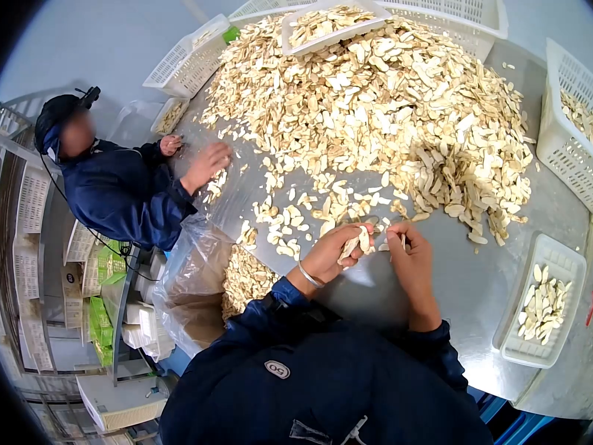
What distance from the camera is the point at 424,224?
0.40m

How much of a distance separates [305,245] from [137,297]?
1.74 metres

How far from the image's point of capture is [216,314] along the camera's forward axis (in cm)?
94.7

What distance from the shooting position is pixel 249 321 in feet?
1.21

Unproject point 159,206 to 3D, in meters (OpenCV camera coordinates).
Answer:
(-0.408, -0.046, 0.583)

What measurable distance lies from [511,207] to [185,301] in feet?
3.76

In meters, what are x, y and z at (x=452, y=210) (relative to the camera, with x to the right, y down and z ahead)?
(0.306, -0.024, 0.369)

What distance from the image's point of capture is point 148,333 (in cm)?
132.5

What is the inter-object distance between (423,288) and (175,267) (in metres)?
0.78

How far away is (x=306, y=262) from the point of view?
36.8 centimetres

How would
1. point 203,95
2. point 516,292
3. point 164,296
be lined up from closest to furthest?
point 516,292 → point 164,296 → point 203,95

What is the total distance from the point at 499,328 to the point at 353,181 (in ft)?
1.51

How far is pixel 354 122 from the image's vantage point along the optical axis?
1.410ft

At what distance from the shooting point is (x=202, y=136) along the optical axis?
30.37 inches

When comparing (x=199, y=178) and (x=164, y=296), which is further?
(x=164, y=296)

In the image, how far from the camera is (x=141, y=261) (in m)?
1.67

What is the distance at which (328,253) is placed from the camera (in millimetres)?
355

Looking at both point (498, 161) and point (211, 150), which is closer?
point (498, 161)

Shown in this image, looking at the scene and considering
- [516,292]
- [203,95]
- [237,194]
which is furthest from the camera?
[203,95]

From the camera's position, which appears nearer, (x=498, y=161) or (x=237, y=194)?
(x=498, y=161)

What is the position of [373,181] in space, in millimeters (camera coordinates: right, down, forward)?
(162, -88, 457)

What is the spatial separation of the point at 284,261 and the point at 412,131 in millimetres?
389

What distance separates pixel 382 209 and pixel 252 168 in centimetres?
35.7
